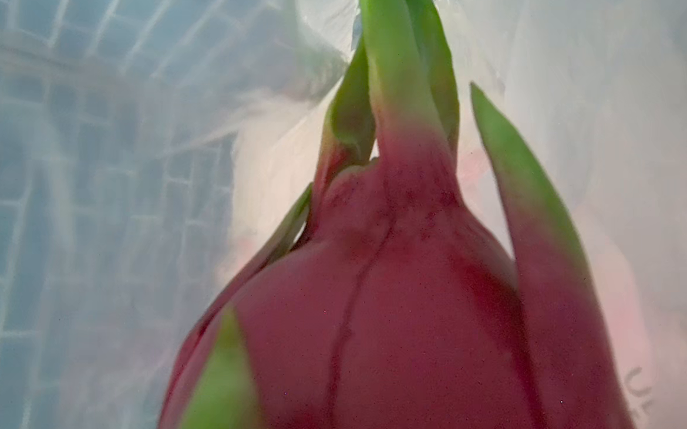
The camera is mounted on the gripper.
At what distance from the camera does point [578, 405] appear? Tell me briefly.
6.4 centimeters, roughly.
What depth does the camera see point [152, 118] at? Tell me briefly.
About 67.9 centimeters from the camera.
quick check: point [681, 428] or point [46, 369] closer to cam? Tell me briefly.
Point [681, 428] is the nearer one.
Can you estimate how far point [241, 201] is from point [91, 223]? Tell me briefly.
My estimate is 20.6 centimeters.
